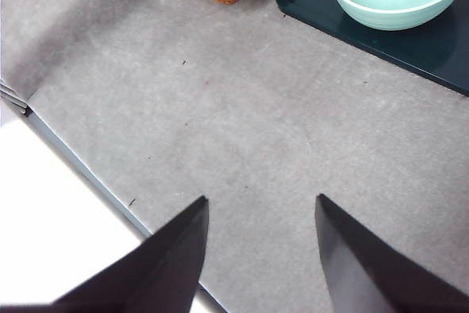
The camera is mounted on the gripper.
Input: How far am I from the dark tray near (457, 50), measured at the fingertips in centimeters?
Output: 26.7 cm
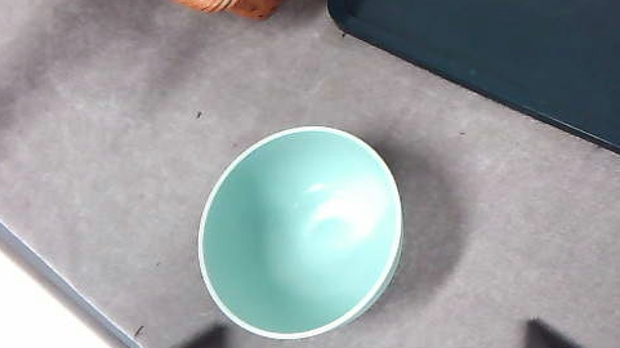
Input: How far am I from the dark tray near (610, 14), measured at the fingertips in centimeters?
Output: 30.7 cm
